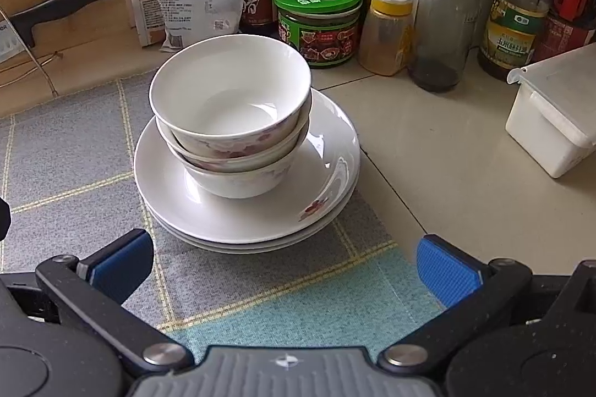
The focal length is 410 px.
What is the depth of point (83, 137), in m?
0.40
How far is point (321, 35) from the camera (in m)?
0.44
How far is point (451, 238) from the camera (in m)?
0.31
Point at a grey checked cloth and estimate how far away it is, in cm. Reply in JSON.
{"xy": [70, 160], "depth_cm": 37.3}
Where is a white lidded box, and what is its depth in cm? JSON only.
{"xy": [581, 105], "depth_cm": 31.9}
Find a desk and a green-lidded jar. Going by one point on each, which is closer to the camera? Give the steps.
Desk: at (455, 149), depth ≈ 38.3 cm
Green-lidded jar: at (318, 20), depth ≈ 43.0 cm
Depths: 38.3 < 43.0
Closer to the camera: desk
